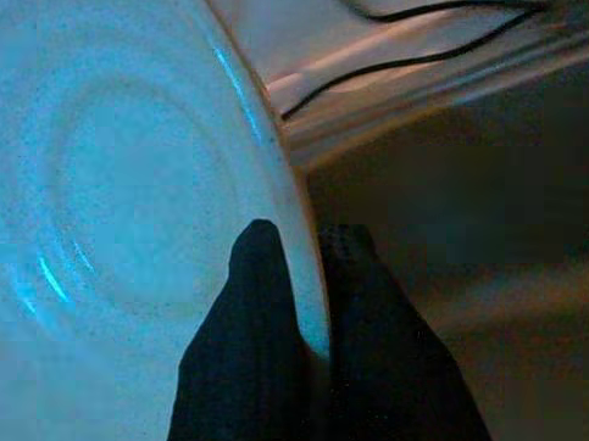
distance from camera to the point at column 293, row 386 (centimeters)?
6.2 cm
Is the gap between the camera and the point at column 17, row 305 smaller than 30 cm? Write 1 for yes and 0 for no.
1
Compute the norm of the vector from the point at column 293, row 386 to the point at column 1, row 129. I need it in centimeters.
13.2 cm
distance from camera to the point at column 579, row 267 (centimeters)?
36.0 cm
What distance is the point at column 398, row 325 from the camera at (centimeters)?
6.6 cm
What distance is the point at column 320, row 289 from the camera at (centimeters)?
6.8 cm
